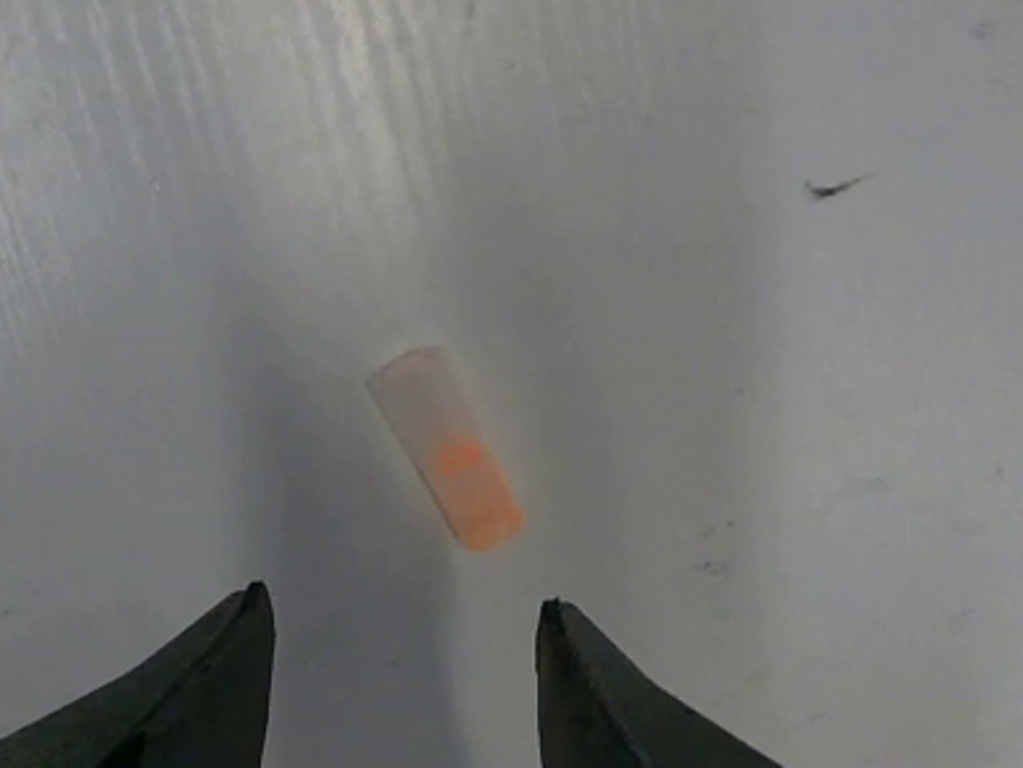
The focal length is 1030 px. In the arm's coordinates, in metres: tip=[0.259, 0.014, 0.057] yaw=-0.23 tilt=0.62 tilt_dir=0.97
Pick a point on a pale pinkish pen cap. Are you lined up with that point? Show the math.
Pale pinkish pen cap: pixel (416, 393)
Where the gripper would land, going straight down: (351, 512)
Gap right in the picture: about 0.013 m
Gap up in the picture: about 0.023 m
Picture right, in the arm's axes = (cos(yaw), sin(yaw)) = (cos(-0.23), sin(-0.23)) = (0.974, -0.228)
Picture up, in the arm's axes = (-sin(yaw), cos(yaw)) = (0.228, 0.974)
Move = gap right * picture right + gap up * picture up = 0.013 * (0.974, -0.228) + 0.023 * (0.228, 0.974) = (0.018, 0.019) m
New position = tip + move = (0.259, 0.014) + (0.018, 0.019) = (0.277, 0.033) m
Distance to move = sqrt(0.018^2 + 0.019^2) = 0.026 m
Lined up (within 0.02 m)? 0.026 >= 0.02, so no
